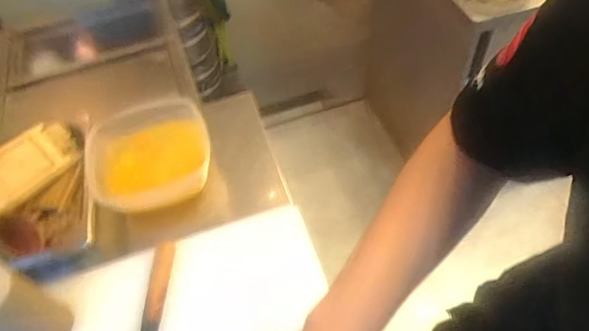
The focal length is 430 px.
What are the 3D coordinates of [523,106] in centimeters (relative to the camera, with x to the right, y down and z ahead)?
(19.6, -5.0, 36.7)

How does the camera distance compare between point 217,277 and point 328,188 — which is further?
point 328,188

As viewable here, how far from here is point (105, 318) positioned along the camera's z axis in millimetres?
539

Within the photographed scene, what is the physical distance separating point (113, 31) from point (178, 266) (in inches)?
43.72

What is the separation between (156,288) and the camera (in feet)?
1.886

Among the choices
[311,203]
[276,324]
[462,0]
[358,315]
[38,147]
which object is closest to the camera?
[358,315]

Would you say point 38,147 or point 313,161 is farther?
point 313,161

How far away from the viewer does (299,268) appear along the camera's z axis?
0.613 m

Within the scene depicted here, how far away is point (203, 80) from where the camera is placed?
2.132 metres

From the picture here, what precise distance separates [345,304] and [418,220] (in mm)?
101

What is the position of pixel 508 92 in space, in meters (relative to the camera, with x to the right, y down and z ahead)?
(0.181, -0.062, 0.363)

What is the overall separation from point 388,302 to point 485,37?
2.988 feet

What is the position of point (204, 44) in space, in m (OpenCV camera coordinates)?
(-0.447, -0.600, 2.133)

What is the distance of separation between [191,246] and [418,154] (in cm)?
34.3

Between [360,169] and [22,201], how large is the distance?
56.39 inches

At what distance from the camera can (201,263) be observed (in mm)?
599

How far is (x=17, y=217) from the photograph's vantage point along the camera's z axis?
0.621 meters

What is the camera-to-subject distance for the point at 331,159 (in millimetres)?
1857

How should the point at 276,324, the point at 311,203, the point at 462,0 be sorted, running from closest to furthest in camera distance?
the point at 276,324, the point at 462,0, the point at 311,203

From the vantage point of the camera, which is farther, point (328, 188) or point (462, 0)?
point (328, 188)

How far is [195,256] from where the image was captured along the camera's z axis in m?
0.600

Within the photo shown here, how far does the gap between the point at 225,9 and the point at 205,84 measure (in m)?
0.380

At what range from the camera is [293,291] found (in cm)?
60.8
